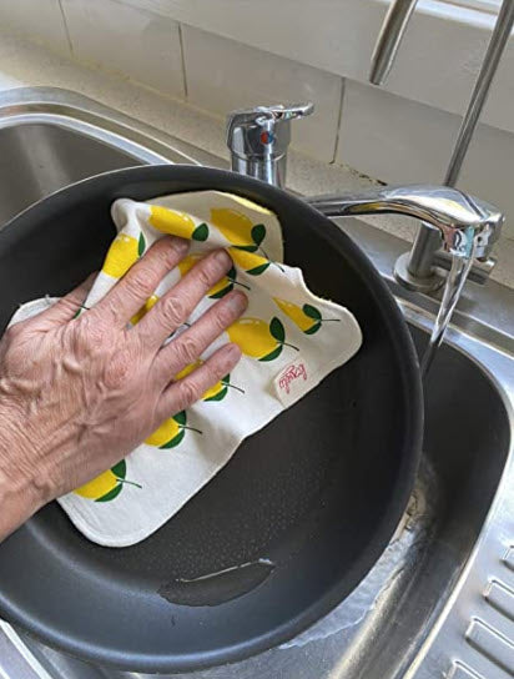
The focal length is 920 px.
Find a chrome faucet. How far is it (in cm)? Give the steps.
Pixel: (412, 201)
Edge pixels: (227, 129), (497, 239)
Span in pixels = √((497 - 227)² + (239 - 129)²) = 292 px
Actual span ≈ 20.9 cm
Distance = focal length × actual span / span in pixels = 920 × 20.9 / 292 = 65.8 cm
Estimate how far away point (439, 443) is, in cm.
88.7
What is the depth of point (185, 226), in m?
0.683
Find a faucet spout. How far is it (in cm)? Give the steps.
Pixel: (428, 207)
Edge pixels: (311, 197), (500, 227)
Span in pixels = √((500 - 311)² + (227 - 197)²) = 191 px
Actual span ≈ 13.5 cm
Distance = focal length × actual span / span in pixels = 920 × 13.5 / 191 = 65.0 cm
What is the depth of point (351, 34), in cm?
80.9
